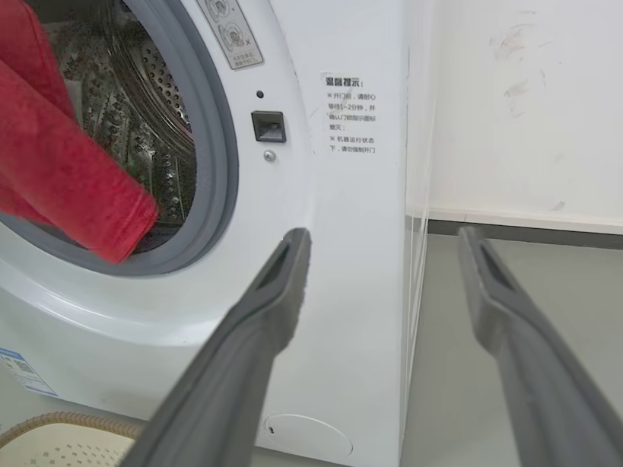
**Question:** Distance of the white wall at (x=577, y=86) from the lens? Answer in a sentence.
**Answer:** The camera sees the white wall at (x=577, y=86) at a depth of 26.1 in.

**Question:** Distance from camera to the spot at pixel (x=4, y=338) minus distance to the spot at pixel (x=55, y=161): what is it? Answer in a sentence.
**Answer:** Subtracting the depth of the spot at pixel (x=55, y=161) from that of the spot at pixel (x=4, y=338) gives 9.9 in.

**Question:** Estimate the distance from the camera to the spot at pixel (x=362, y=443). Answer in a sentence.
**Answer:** Measured from the camera, the spot at pixel (x=362, y=443) is 18.3 in away.

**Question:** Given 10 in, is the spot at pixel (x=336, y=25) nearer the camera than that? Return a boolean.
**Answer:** True

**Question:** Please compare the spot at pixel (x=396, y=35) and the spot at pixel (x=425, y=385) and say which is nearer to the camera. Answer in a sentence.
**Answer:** For the spot at pixel (x=396, y=35) versus the spot at pixel (x=425, y=385), closer to the camera is the spot at pixel (x=396, y=35).

